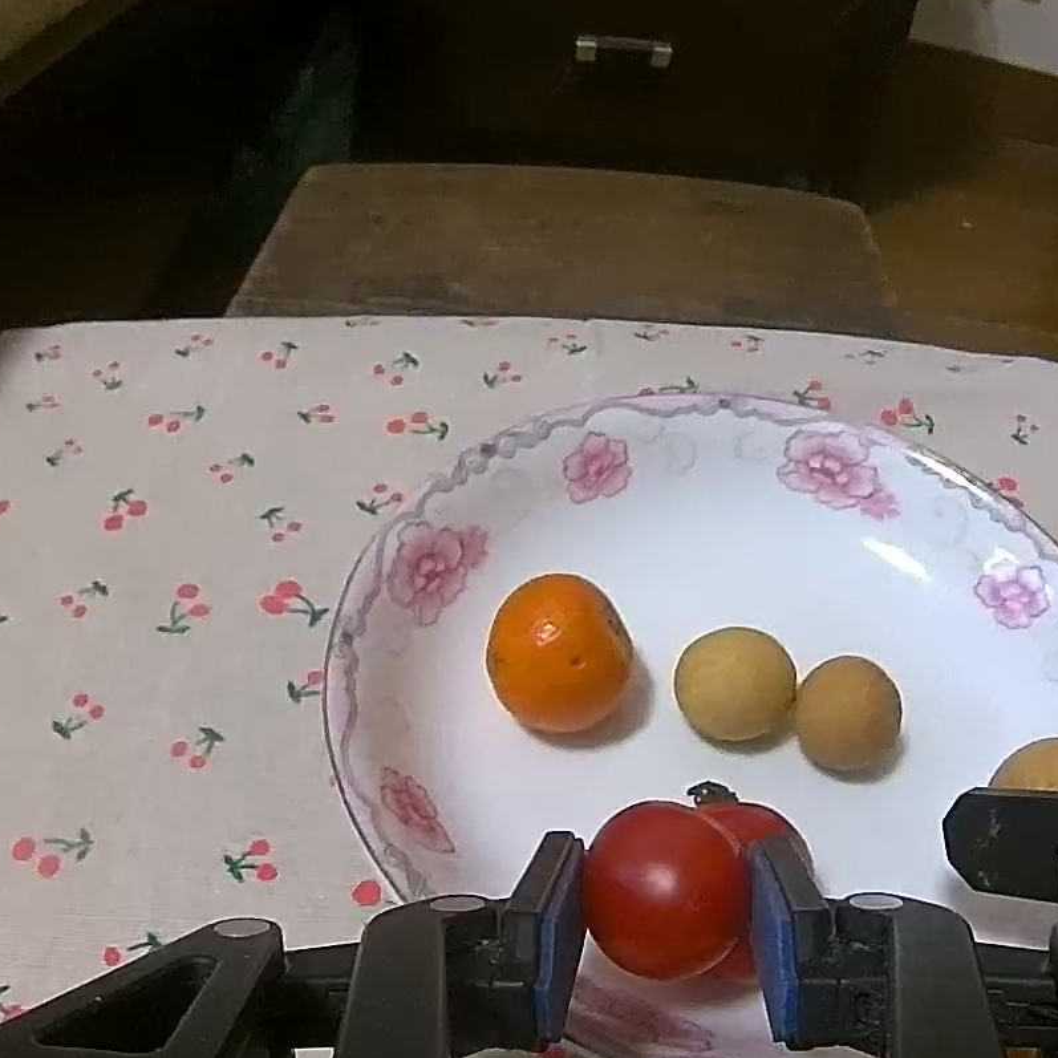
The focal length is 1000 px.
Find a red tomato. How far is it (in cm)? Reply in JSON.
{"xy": [661, 890], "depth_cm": 14.3}
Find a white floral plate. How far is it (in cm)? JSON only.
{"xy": [748, 519], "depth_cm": 27.1}
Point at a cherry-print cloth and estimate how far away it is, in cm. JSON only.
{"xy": [15, 664], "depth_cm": 21.6}
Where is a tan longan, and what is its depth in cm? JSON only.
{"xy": [1053, 767], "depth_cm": 17.4}
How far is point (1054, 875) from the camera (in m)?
0.152
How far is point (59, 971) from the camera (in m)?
0.170
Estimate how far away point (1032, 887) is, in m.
0.157
